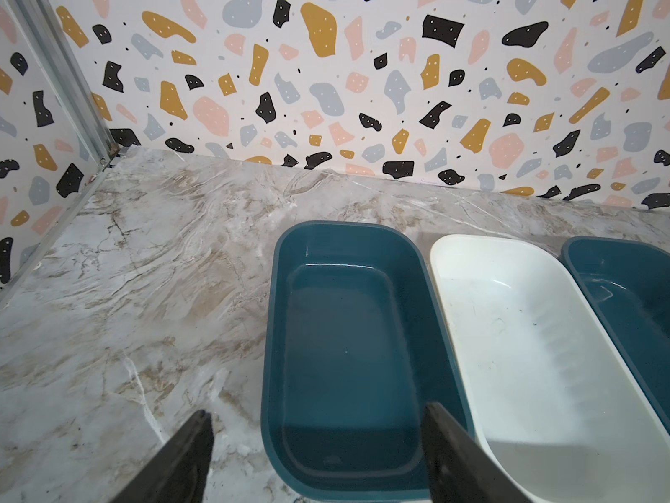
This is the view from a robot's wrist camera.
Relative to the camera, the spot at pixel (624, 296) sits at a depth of 404 millimeters.
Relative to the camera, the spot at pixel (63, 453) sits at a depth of 211 millimeters.
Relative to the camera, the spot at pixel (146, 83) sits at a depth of 410 millimeters.
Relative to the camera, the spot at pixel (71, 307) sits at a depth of 284 millimeters.
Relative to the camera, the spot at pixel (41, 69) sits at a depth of 360 millimeters.
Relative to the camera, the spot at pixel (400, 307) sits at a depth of 338 millimeters.
